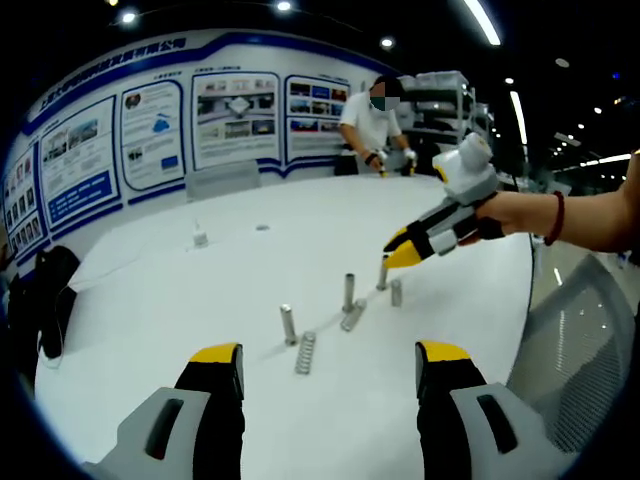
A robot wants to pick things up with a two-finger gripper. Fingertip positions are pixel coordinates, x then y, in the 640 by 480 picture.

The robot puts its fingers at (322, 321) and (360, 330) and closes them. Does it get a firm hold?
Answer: No

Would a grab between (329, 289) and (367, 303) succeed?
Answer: Yes

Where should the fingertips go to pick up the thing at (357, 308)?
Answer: [[327, 291], [368, 302]]

